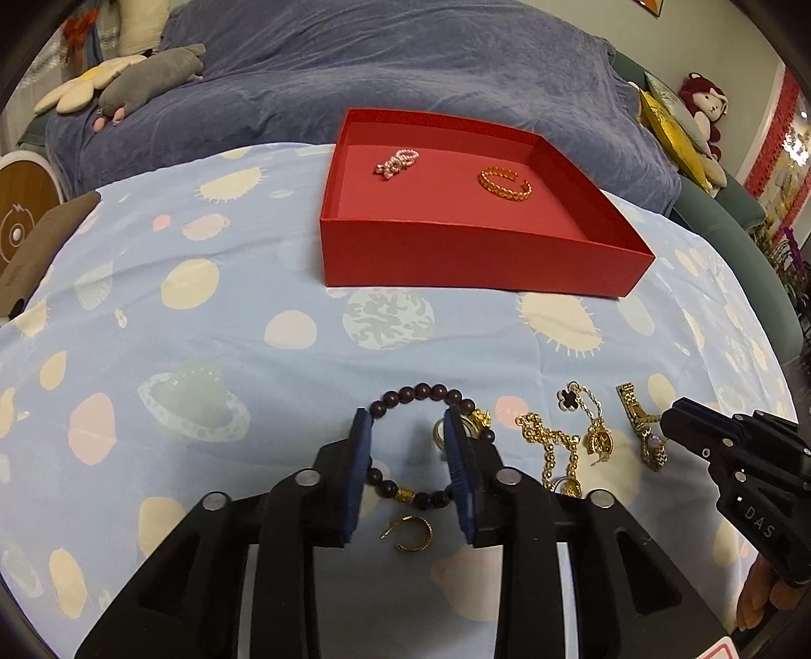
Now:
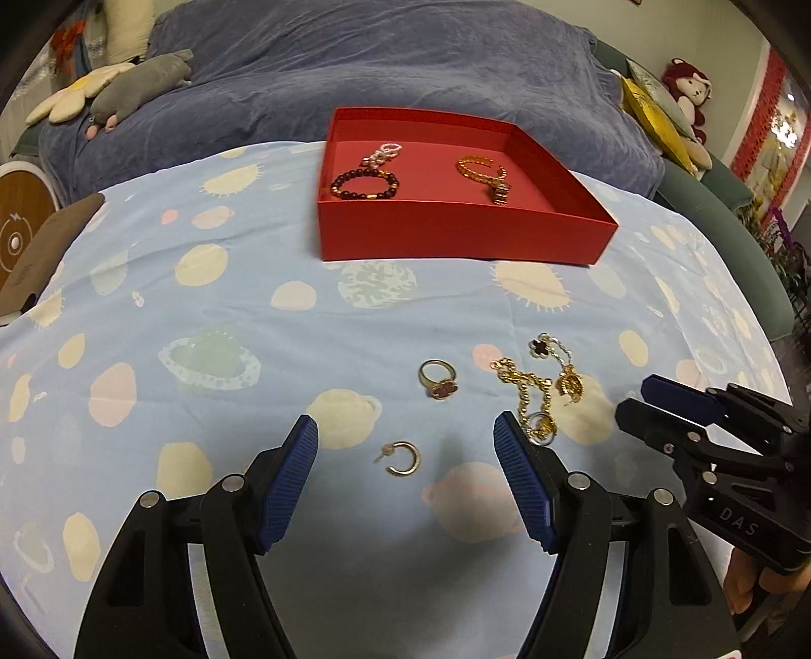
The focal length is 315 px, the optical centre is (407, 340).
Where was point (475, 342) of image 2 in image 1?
[498, 393]
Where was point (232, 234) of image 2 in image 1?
[225, 249]
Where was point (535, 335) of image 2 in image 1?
[563, 384]
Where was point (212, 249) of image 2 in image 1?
[202, 265]
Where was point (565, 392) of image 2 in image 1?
[594, 450]
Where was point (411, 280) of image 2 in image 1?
[428, 315]
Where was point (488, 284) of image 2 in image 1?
[514, 322]
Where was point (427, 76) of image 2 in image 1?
[444, 81]
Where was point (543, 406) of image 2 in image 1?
[569, 467]
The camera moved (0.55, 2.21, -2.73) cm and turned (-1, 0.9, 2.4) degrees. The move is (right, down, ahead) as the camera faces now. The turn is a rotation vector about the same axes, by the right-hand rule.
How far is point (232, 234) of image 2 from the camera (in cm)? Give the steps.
Match in image 1: (225, 249)
Lens distortion: too large to triangulate
Depth ≈ 21.2 cm
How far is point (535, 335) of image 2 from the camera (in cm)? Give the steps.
Match in image 1: (563, 384)
Lens distortion: too large to triangulate
Depth ≈ 19.6 cm
